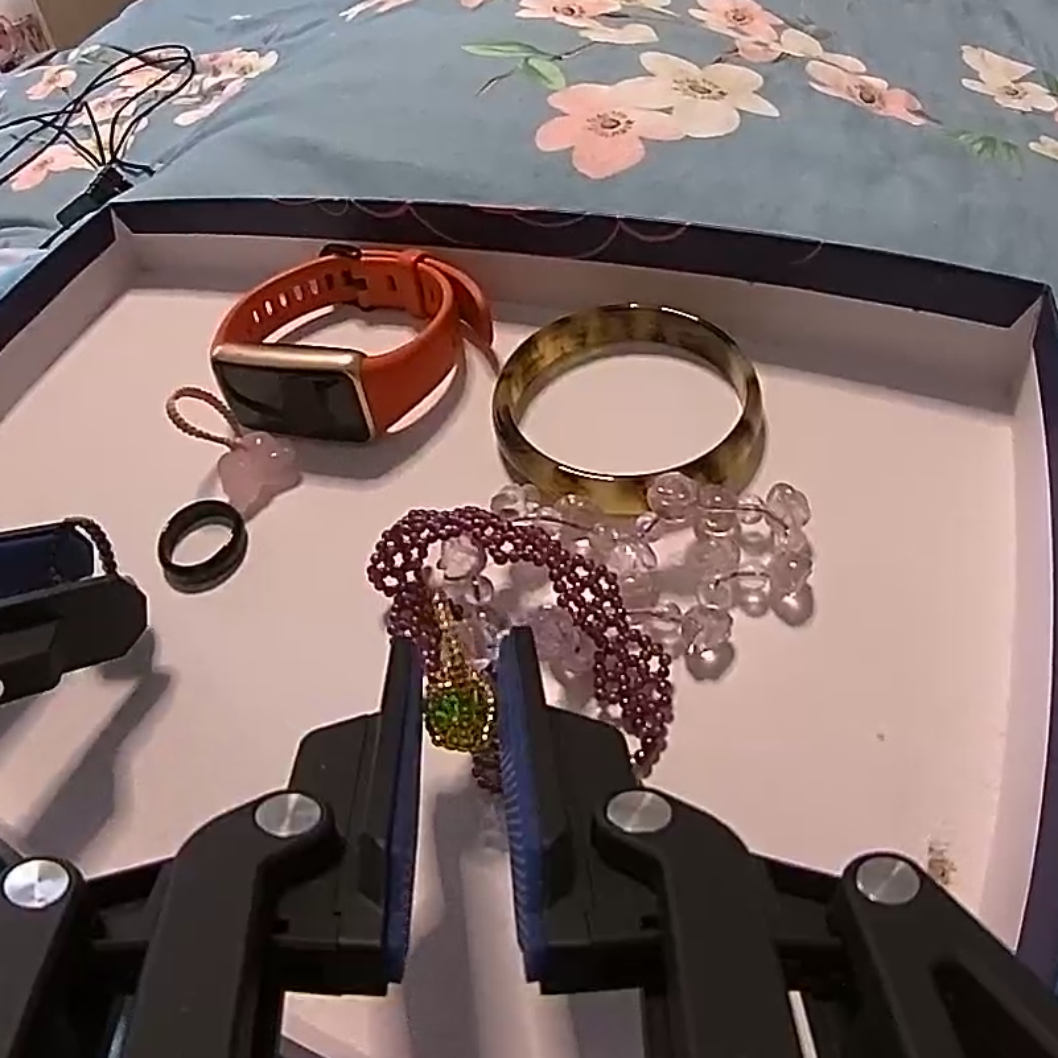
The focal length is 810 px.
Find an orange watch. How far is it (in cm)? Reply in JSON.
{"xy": [284, 390], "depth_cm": 19.0}
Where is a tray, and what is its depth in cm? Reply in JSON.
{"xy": [929, 712], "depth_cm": 12.3}
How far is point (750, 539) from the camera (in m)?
0.154
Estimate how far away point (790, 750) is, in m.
0.126
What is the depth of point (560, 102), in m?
0.422
